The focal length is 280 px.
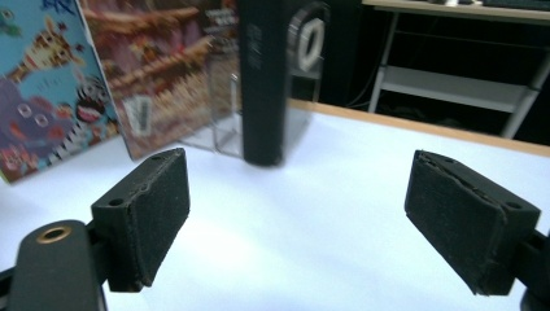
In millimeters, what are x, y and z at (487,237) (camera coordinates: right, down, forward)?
(51, 20, 67)

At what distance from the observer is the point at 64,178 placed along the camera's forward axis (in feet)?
0.884

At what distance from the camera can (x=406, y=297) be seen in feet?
0.604

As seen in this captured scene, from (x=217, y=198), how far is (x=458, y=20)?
1.823 m

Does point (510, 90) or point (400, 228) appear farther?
point (510, 90)

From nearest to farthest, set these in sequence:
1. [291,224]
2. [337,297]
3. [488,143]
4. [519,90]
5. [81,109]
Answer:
1. [337,297]
2. [291,224]
3. [81,109]
4. [488,143]
5. [519,90]

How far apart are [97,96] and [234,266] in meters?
0.244

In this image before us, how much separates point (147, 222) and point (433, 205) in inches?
3.26

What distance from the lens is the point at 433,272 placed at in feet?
0.656

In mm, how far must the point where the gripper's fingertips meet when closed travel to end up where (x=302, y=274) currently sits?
113

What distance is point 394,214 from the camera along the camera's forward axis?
0.247m

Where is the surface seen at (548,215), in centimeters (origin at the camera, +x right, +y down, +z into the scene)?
(24.9, 5.5, 25.5)

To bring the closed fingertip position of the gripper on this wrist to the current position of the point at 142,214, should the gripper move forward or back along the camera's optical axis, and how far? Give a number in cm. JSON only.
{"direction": "back", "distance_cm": 4.3}

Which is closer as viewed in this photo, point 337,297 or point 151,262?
point 151,262

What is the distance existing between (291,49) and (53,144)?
252 mm

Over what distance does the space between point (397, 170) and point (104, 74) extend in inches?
11.90

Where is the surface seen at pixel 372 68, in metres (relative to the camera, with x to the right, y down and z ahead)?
(0.618, -0.547, 1.760)

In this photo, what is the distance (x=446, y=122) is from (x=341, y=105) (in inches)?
32.46

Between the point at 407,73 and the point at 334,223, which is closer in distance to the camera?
the point at 334,223

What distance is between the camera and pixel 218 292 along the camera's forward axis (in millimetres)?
182

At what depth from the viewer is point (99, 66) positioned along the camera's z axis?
0.248 m

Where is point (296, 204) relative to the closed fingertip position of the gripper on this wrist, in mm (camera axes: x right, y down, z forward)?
(11, 37, 141)

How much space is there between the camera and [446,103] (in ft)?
6.279

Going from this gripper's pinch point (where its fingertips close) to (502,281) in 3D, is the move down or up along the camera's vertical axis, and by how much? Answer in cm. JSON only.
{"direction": "down", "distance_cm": 2.4}

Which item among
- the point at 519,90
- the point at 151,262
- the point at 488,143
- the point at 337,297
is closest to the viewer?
the point at 151,262

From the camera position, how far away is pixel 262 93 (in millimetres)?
250

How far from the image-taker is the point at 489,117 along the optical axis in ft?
5.950
